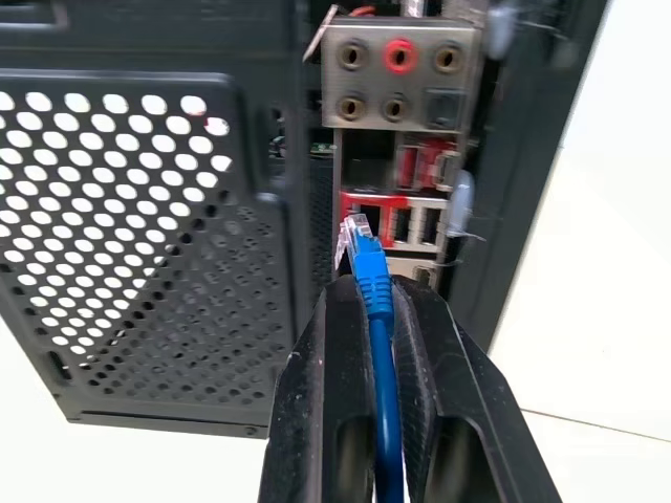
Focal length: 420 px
Distance from camera: which is greater, the port at [371, 215] or the spot at [447, 19]? Answer in JSON.
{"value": "port at [371, 215]"}
what depth is the spot at [598, 431] at
In cm, please. Answer in JSON.
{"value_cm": 20.1}
Depth reading at the spot at [144, 200]? In cm, please. Answer in JSON.
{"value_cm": 12.7}
Find the distance between the port at [371, 215] and the spot at [146, 110]. In cm, please. Answer in JSON.
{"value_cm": 7.0}
